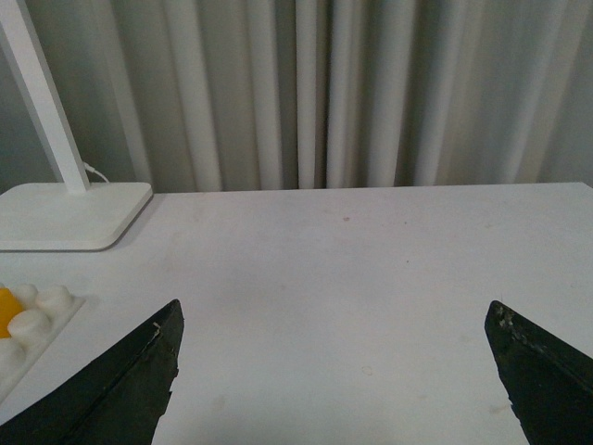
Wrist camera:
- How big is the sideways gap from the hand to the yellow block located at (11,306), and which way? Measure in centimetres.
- Left: 24.4 cm.
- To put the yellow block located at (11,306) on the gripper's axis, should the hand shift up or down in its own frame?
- Down.
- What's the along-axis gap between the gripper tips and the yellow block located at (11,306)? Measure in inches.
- 6.0 in.
